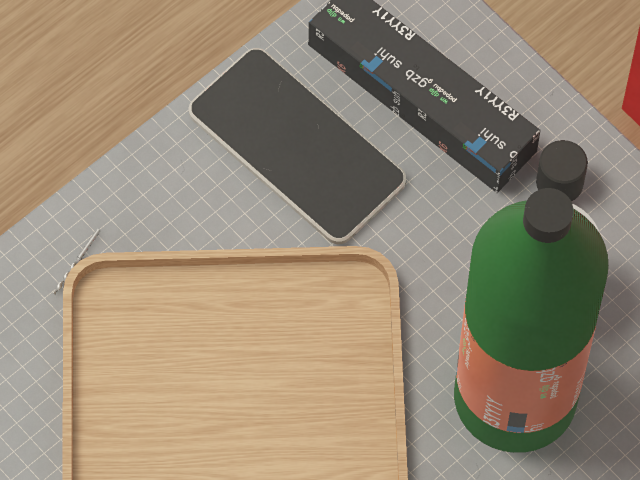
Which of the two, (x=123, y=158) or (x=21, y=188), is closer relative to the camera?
(x=123, y=158)

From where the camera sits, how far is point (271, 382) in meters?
2.121

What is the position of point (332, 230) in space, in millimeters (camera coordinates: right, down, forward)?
(9, -7, 2164)

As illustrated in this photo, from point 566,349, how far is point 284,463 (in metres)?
0.256

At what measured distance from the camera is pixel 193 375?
2122 mm

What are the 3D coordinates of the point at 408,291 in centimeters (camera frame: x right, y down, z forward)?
(6.4, 3.7, 215.3)

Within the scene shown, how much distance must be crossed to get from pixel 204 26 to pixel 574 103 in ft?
3.241

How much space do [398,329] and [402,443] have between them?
8.6cm

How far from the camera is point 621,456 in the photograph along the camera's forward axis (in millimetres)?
2103

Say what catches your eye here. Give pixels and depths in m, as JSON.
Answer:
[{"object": "cylinder", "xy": [562, 168], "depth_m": 2.153}, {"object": "box", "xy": [425, 89], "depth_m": 2.179}]

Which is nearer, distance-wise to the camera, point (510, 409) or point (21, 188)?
point (510, 409)

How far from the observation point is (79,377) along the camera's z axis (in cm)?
212.1

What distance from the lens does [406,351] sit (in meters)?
2.134

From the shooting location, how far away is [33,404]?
6.942ft

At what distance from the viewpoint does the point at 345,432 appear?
2.105 meters

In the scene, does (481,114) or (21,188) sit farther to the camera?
(21,188)

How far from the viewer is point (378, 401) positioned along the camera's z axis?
2.115m

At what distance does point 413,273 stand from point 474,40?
0.196 metres
